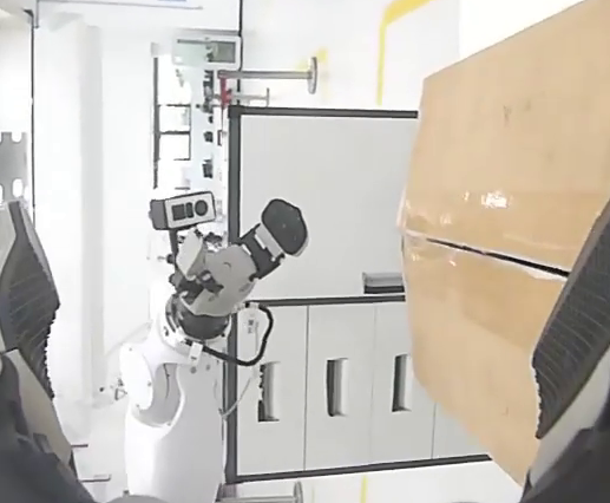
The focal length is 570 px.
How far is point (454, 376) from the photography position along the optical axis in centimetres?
38.8

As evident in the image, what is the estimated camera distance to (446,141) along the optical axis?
14.63 inches

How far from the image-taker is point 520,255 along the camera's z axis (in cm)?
28.0

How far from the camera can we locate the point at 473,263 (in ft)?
1.085

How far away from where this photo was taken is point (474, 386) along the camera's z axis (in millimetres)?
360

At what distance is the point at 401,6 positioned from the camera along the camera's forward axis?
246.9cm

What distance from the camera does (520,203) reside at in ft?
0.922

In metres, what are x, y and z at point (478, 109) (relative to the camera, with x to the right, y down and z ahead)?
(0.102, -0.077, 0.330)

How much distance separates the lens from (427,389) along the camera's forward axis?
1.459 feet

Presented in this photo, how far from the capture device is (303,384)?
110.6cm

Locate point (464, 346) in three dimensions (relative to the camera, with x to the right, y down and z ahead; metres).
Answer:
(0.095, 0.061, 0.364)
